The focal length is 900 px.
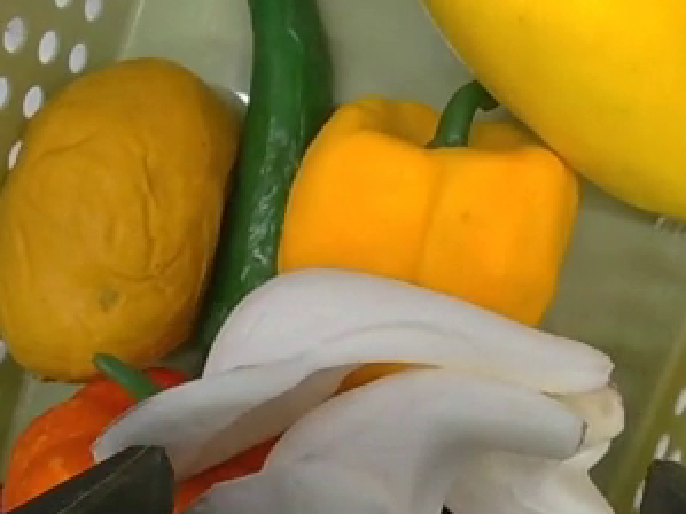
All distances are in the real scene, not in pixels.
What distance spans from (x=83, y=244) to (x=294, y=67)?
2.87 inches

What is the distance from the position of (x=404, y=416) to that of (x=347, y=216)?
55 millimetres

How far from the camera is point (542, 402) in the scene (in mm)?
170

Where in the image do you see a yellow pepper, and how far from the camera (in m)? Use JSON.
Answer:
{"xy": [432, 212], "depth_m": 0.201}

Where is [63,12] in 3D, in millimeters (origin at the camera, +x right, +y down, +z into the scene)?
(-72, -63, 252)

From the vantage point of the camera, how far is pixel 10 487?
0.784 feet

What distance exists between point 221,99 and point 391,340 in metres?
0.106

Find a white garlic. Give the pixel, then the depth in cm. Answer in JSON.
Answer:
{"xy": [363, 478], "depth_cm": 15.7}

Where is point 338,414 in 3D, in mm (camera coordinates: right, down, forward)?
(-1, 31, 173)

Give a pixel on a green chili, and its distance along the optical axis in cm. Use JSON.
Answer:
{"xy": [271, 37], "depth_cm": 25.2}

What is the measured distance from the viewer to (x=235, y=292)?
25.2cm

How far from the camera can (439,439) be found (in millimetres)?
169

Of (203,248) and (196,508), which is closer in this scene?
(196,508)

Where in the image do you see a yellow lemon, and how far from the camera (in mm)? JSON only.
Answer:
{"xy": [604, 14], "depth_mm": 185}

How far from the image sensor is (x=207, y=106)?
244 mm

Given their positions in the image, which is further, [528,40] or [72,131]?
[72,131]

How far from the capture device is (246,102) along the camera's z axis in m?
0.279

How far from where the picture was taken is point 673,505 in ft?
0.398

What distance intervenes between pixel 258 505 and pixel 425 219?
7.8 centimetres

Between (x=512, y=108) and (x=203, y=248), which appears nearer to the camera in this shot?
(x=512, y=108)

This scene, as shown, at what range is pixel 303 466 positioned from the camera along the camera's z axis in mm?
157
